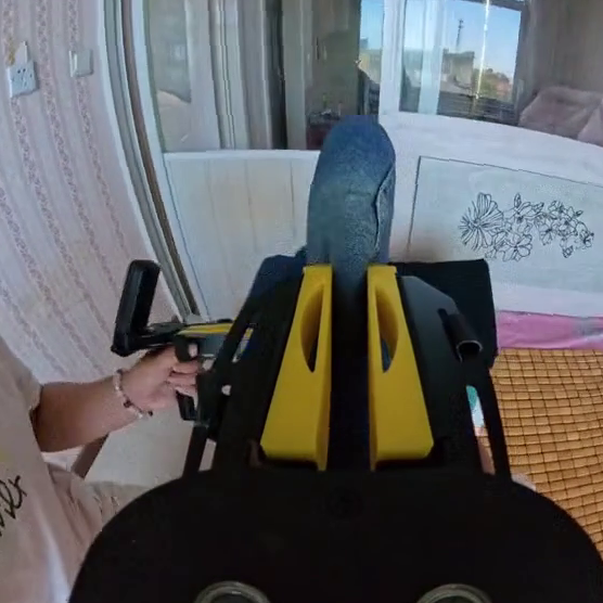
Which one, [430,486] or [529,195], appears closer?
[430,486]

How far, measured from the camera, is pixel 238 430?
6.8 centimetres

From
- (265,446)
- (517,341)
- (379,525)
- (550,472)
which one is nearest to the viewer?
(379,525)

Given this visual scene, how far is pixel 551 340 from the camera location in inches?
31.30

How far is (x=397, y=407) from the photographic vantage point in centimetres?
6.8

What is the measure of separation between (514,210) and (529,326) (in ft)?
1.36

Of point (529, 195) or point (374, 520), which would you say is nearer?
point (374, 520)

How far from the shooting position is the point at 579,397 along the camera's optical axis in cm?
63.1

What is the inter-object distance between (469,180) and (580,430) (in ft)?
2.44

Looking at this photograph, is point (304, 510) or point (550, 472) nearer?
point (304, 510)

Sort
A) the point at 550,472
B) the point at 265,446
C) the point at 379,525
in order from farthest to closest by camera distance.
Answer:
1. the point at 550,472
2. the point at 265,446
3. the point at 379,525

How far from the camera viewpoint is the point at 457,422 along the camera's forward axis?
2.44 inches

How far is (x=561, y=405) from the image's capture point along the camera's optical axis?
24.88 inches

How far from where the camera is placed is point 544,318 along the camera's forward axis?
81.7cm

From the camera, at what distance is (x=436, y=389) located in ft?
0.23

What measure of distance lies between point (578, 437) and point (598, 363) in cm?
32.3

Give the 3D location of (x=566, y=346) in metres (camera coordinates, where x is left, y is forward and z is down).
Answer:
(-0.866, 0.769, 0.180)

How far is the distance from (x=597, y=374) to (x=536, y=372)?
24.2 cm

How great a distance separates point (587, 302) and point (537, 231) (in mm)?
362

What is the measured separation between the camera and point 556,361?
737 millimetres

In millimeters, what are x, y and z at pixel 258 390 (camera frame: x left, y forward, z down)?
(11, 76, 22)

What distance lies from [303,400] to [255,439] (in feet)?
0.05

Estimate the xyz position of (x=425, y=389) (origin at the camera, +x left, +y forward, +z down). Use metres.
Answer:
(-0.030, 0.070, 0.022)
